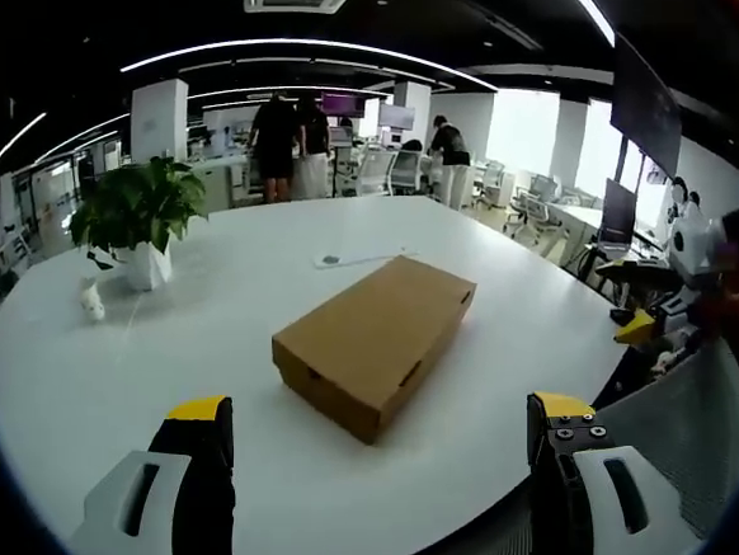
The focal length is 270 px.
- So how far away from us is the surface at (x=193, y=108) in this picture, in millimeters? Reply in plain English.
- From the lens, the surface at (x=193, y=108) is about 4547 millimeters away.
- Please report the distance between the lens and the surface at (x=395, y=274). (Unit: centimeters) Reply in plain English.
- The surface at (x=395, y=274) sits 43.7 centimeters from the camera.
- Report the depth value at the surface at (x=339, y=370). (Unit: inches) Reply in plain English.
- The surface at (x=339, y=370) lies at roughly 10.4 inches from the camera.
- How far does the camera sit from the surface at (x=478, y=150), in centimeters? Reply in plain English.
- From the lens, the surface at (x=478, y=150) is about 519.6 centimeters away.
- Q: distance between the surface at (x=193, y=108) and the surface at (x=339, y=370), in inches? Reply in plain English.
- The segment joining the surface at (x=193, y=108) and the surface at (x=339, y=370) has a length of 292.7 inches.
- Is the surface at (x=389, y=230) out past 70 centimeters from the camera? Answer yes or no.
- Yes
